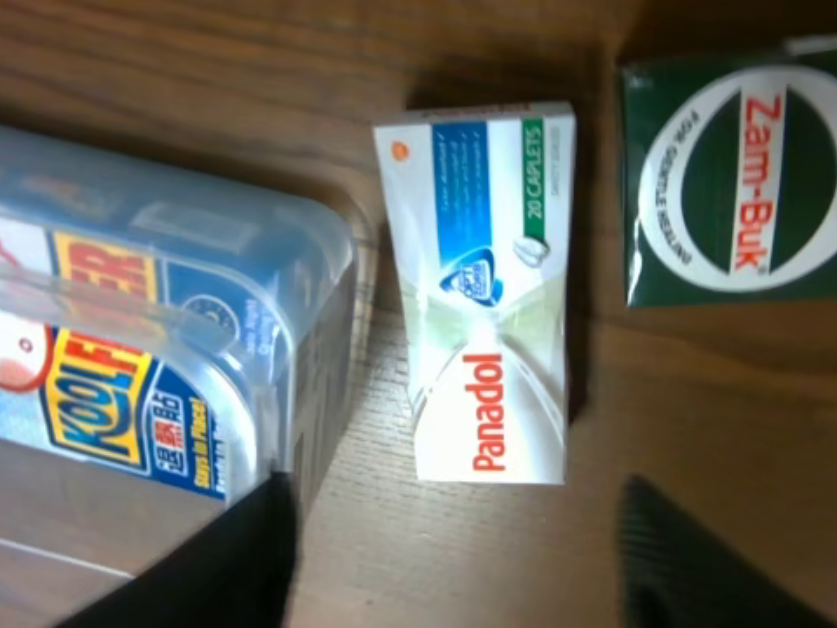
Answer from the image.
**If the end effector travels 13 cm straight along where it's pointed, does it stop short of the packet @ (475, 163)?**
No.

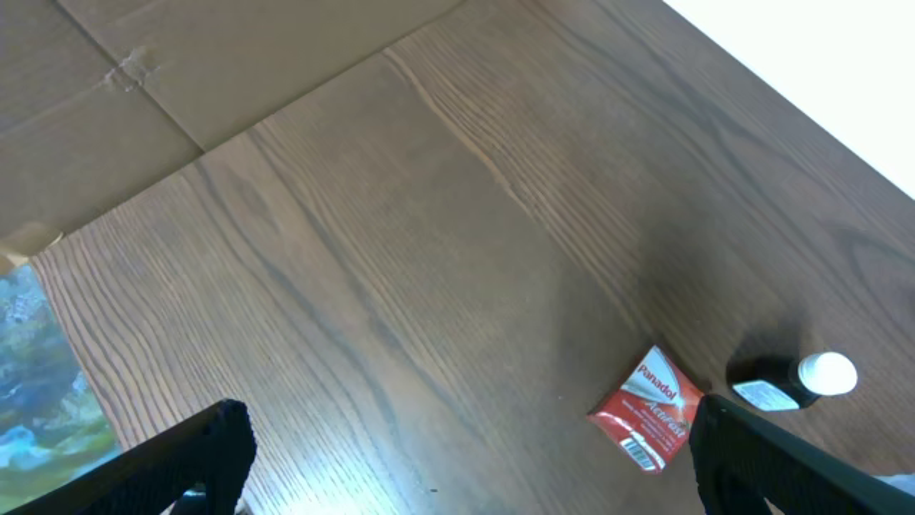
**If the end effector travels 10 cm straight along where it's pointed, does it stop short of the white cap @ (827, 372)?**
Yes.

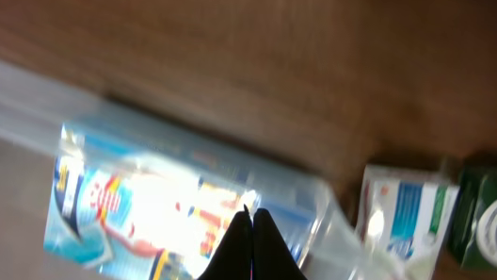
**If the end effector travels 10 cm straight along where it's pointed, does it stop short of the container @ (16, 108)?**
Yes.

